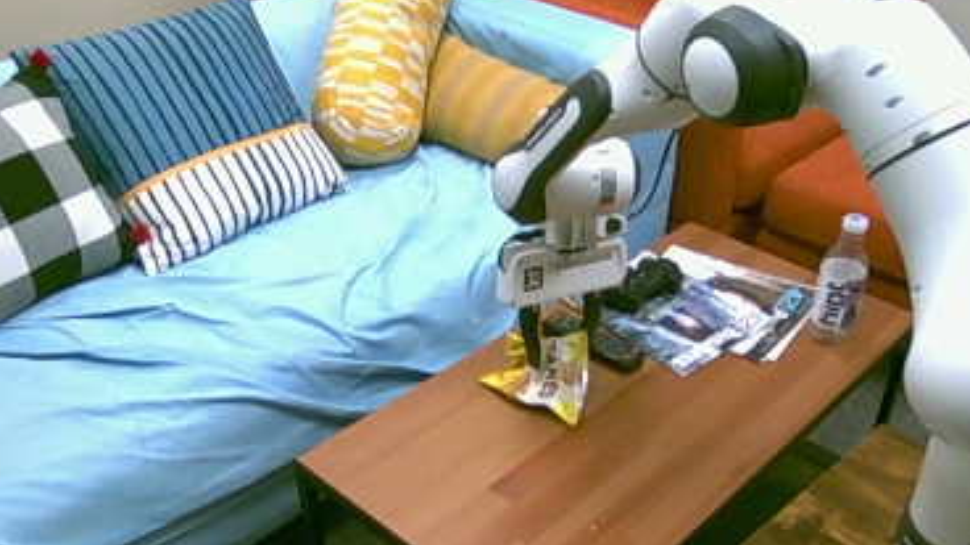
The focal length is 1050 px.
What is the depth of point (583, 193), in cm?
122.8
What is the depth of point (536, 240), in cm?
136.4
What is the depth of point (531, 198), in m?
1.20
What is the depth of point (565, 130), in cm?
112.1
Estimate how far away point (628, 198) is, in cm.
126.0
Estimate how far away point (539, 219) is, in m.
1.23
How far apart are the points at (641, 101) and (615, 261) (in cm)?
40.1
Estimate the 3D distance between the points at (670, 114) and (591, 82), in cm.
8.8
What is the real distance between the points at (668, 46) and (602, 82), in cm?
8.9
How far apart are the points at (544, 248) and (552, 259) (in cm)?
2.1
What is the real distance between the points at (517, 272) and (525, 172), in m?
0.18
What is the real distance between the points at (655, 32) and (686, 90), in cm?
6.4
